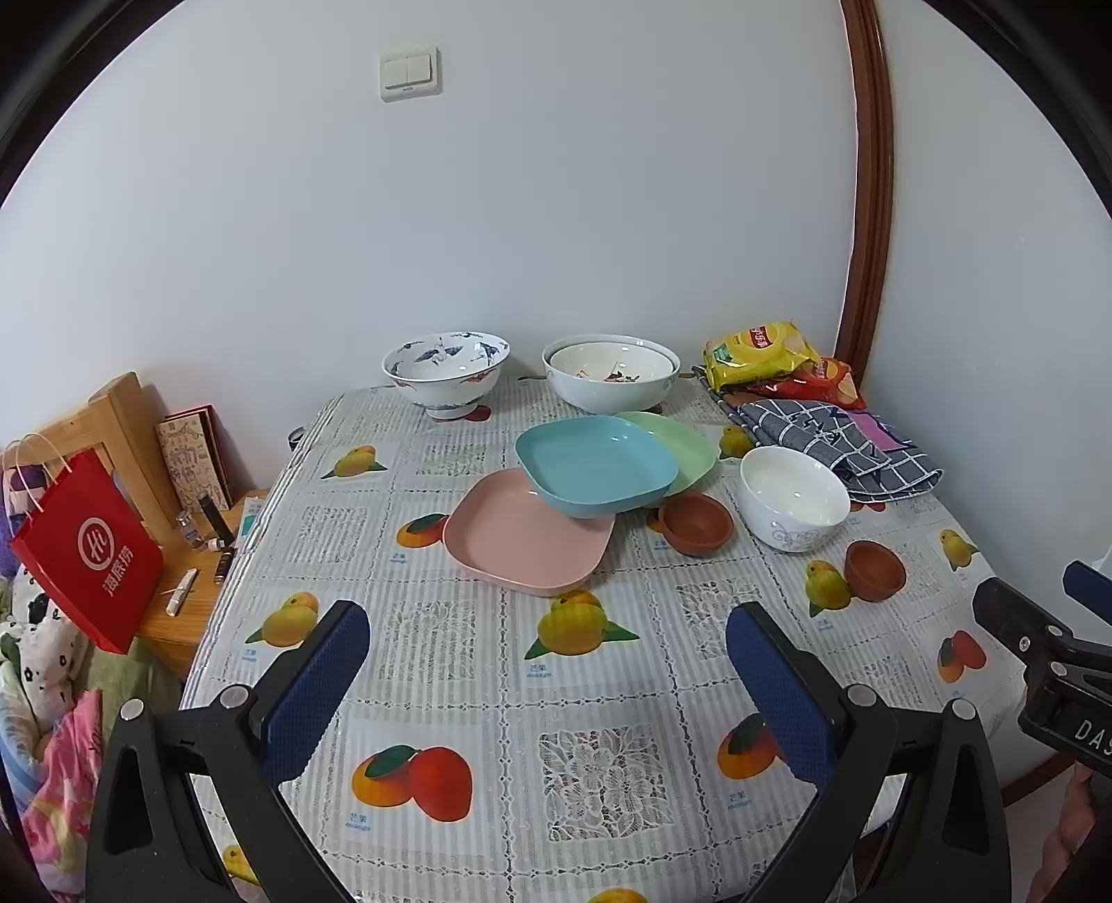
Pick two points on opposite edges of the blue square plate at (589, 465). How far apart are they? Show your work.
True size ≈ 14.0 cm
Opposite edges: (529, 477), (670, 452)
Size in pixels = √((670 - 529)² + (477 - 452)²) = 143 px
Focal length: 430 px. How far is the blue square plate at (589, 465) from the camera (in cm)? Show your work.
Depth = focal length · true size / size in pixels = 430 · 14.0 / 143 = 42.1 cm
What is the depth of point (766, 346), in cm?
57.3
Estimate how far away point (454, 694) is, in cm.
27.1
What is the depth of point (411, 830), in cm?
19.0
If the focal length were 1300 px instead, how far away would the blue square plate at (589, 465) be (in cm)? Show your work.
Depth = focal length · true size / size in pixels = 1300 · 14.0 / 143 = 127.3 cm
